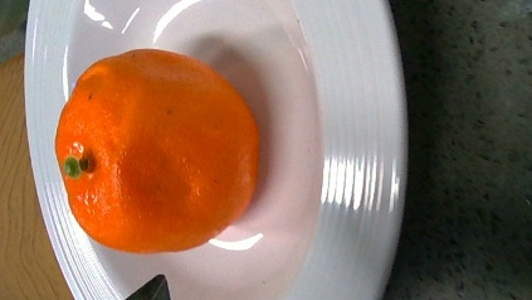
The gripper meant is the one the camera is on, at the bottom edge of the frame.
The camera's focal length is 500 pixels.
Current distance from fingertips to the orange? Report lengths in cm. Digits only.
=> 8.4
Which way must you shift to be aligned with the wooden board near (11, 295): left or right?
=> left
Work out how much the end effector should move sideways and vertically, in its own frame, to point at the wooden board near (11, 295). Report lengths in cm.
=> 24.2 left, then 19.4 down
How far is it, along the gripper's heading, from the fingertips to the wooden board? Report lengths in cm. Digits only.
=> 20.0
